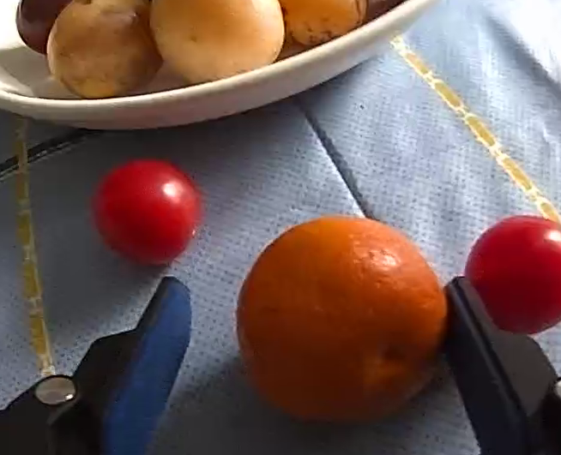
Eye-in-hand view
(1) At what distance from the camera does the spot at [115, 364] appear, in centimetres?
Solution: 8.9
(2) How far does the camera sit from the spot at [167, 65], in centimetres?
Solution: 18.8
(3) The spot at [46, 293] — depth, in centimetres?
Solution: 15.9
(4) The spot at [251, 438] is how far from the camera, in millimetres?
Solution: 128
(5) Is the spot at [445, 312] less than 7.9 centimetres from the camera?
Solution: no
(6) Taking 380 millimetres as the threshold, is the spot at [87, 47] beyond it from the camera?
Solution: no
